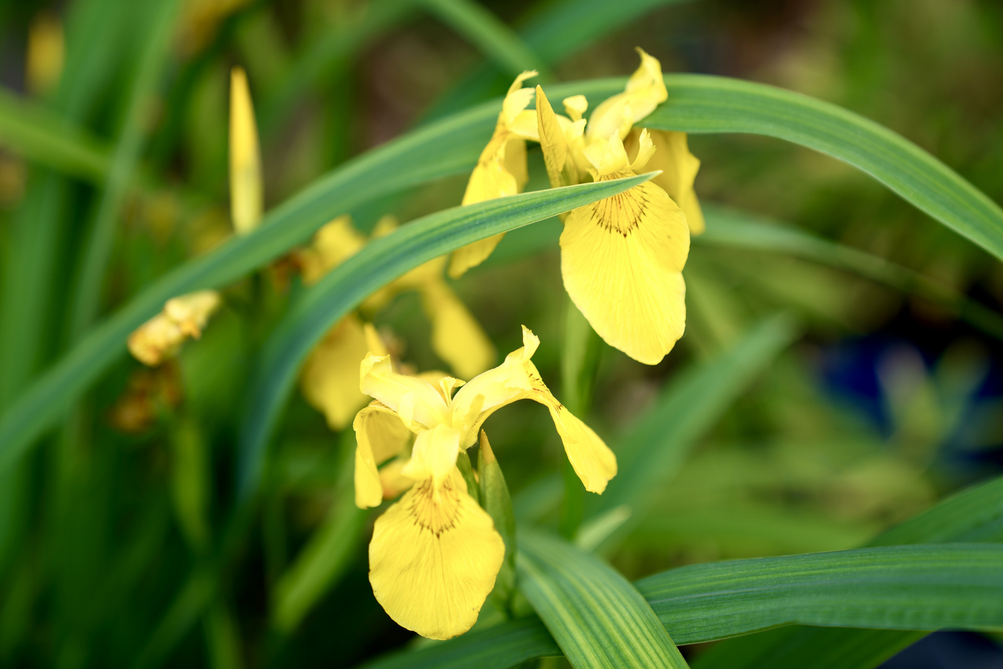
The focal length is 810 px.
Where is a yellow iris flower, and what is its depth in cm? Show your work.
Pixel: (630, 221)
Edges: (639, 49), (645, 362)
Size in the image = sqrt((645 - 639)**2 + (362 - 49)**2) = 313 px
Actual size ~ 8.6 cm
Distance from the camera = focal length * actual size / size in the image = 810 * 8.6 / 313 = 22.3 cm
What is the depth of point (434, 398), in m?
0.228
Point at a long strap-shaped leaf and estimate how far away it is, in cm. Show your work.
Pixel: (377, 276)
Edges: (242, 426), (648, 173)
Size in the image = sqrt((648 - 242)**2 + (426 - 173)**2) = 478 px
Actual size ~ 16.0 cm
Distance from the camera = focal length * actual size / size in the image = 810 * 16.0 / 478 = 27.1 cm
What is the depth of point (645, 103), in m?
0.247
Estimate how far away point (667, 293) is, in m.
0.214
